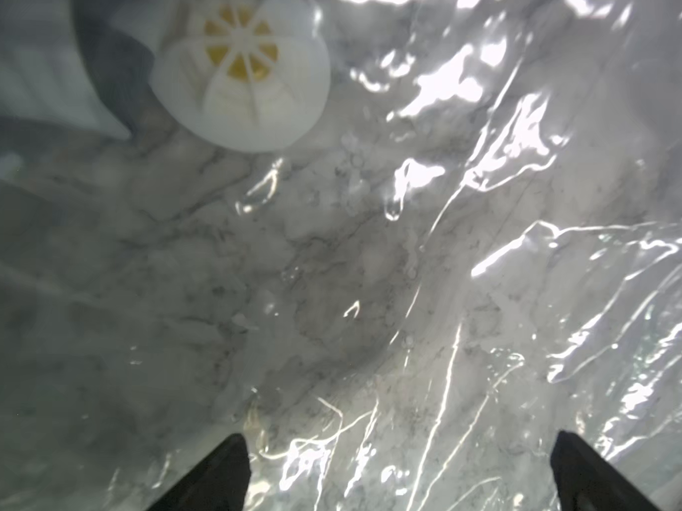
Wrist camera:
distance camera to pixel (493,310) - 141mm.
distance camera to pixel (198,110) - 109mm.
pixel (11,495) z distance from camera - 107mm.
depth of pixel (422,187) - 128mm.
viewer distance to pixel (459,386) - 140mm.
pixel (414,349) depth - 133mm.
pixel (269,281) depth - 118mm.
